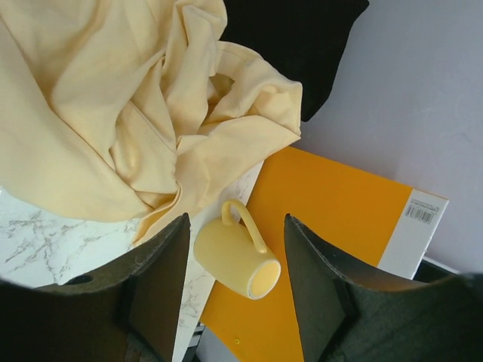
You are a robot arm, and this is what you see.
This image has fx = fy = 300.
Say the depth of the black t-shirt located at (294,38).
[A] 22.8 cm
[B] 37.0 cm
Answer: B
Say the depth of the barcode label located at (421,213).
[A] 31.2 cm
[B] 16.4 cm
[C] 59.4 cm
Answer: A
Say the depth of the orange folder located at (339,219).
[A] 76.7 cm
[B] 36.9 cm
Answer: B
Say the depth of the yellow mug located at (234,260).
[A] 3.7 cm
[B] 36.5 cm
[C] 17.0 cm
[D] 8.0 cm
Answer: B
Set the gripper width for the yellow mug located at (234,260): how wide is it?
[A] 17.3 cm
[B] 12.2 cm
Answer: B
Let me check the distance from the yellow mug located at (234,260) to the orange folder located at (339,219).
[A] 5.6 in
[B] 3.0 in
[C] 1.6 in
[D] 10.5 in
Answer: A
